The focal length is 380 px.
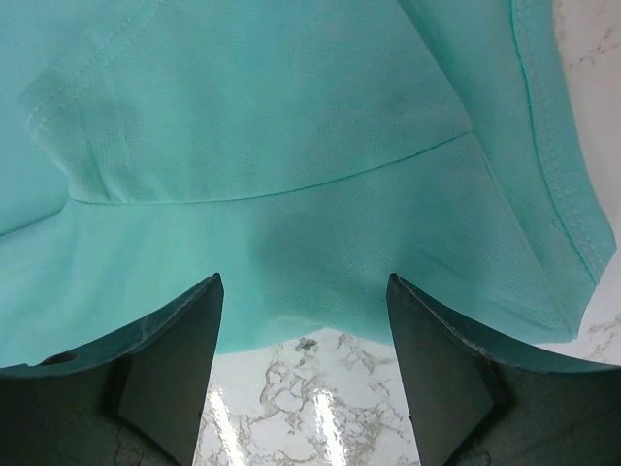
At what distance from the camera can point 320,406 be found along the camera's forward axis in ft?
0.704

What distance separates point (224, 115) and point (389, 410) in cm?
17.3

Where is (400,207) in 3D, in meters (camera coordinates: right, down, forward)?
(0.038, -0.011, 0.159)

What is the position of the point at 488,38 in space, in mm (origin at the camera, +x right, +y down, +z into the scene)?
(67, -73, 141)

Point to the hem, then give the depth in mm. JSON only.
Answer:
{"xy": [319, 312], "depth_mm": 176}

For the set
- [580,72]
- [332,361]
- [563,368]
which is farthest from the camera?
[332,361]

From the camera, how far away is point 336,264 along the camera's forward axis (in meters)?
0.170

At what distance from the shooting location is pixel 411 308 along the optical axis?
118 millimetres

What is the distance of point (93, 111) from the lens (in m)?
0.183

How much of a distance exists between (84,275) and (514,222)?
22.0cm

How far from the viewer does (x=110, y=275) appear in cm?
21.0

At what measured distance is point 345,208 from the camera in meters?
0.164

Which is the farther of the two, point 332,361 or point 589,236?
point 332,361

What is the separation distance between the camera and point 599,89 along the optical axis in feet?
0.450

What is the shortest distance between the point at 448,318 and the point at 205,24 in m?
0.153

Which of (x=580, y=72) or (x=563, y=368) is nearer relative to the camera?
(x=563, y=368)

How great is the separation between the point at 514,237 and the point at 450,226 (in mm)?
25

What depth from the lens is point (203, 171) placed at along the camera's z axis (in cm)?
17.8
